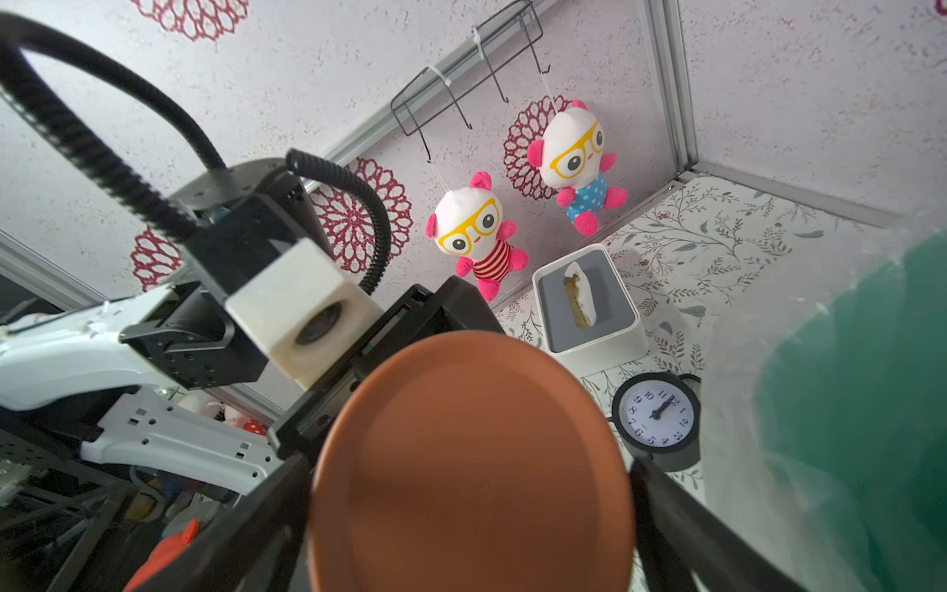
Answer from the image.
The tissue box at <593, 350> lies to the gripper's right.
Taken left-right from the claw, the clock at <656, 405> is located 20.2 cm to the right.
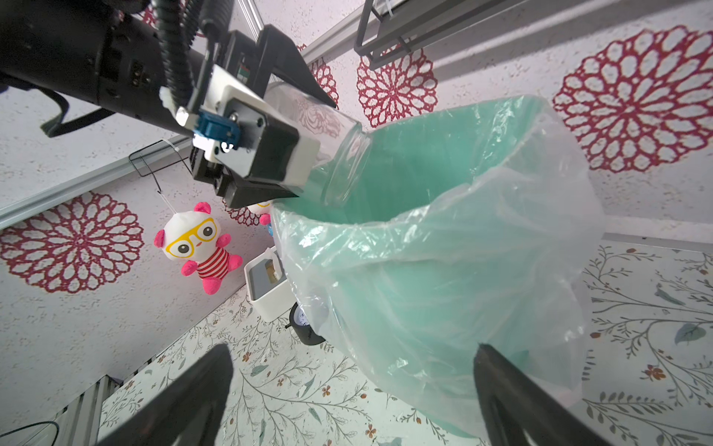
The bin liner at <444, 262> lies to the gripper's right.
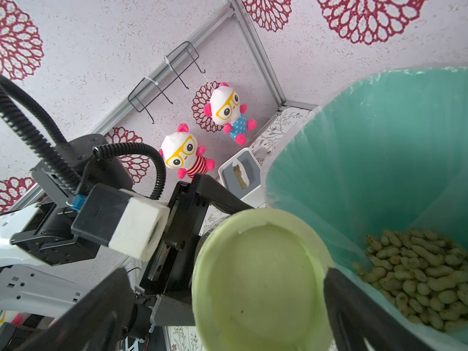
The plastic-lined bin at <403, 157> lies to the gripper's right.
